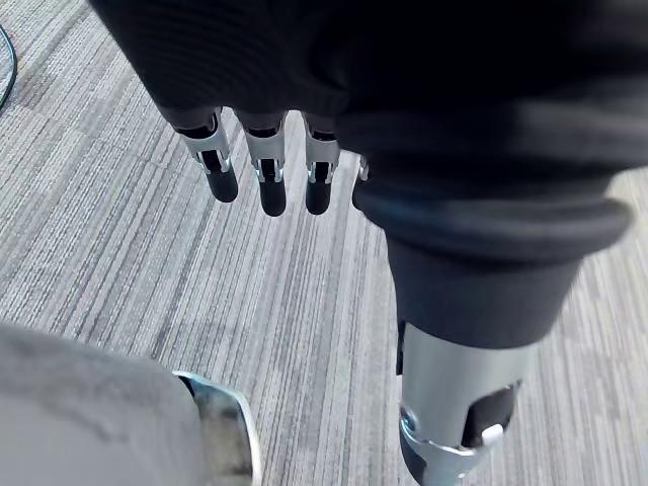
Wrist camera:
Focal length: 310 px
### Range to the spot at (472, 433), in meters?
0.08

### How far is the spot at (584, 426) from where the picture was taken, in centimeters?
65

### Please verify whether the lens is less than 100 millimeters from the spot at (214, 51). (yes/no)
Yes

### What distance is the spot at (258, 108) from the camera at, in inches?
3

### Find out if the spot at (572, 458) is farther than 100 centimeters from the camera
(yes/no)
No

